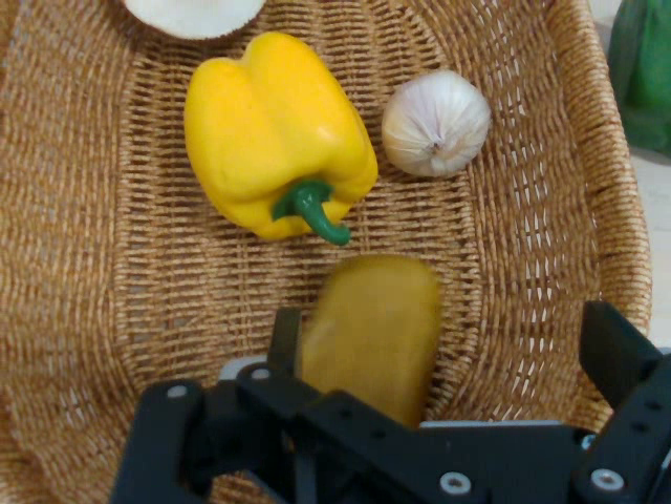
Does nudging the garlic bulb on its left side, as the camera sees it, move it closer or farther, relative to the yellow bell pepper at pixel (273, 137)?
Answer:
farther
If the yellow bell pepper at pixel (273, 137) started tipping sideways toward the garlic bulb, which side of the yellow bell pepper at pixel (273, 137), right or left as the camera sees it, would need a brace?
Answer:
right
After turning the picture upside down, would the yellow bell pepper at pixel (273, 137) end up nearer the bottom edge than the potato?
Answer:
yes
